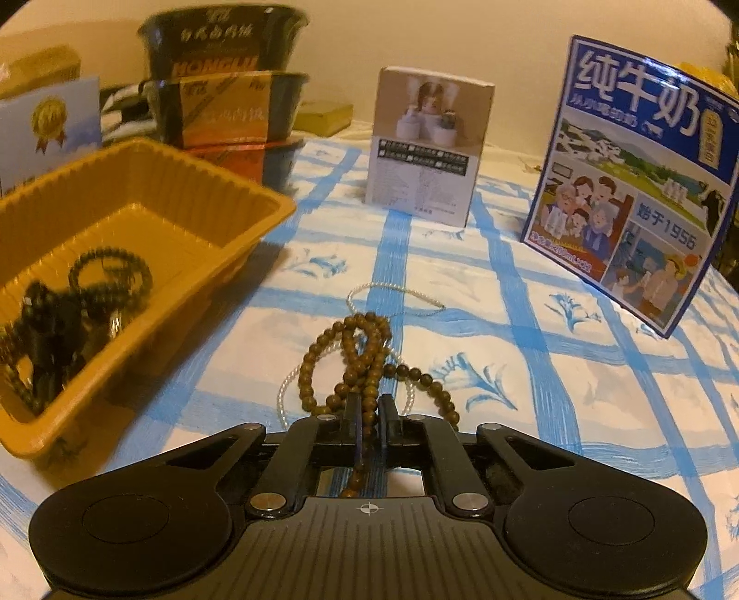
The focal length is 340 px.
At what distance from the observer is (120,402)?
0.546 ft

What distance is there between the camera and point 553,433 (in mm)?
184

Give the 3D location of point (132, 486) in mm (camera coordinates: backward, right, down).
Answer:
(-52, -48, 34)

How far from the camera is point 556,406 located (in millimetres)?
201

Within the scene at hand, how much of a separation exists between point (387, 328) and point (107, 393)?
0.195m

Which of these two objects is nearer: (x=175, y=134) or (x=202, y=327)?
(x=202, y=327)

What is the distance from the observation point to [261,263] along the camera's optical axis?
0.304 meters

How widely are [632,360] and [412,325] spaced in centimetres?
21.4

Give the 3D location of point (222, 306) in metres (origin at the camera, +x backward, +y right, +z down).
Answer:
(-0.251, -0.113, -0.009)

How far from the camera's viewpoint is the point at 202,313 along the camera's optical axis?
24.0cm

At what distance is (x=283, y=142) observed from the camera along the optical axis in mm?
382

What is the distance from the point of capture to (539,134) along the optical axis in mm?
1009

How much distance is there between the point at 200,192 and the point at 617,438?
40.5cm

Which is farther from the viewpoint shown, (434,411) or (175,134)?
(175,134)

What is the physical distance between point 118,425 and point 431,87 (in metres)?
0.435

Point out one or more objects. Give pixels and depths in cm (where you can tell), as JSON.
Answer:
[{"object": "bench", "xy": [531, 369], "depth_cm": 22.9}, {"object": "tray", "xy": [152, 152], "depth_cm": 27.9}, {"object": "pearl strand", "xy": [392, 295]}]

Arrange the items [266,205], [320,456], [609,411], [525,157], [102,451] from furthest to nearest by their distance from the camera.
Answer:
[525,157]
[266,205]
[609,411]
[102,451]
[320,456]

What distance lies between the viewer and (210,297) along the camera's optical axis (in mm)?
258
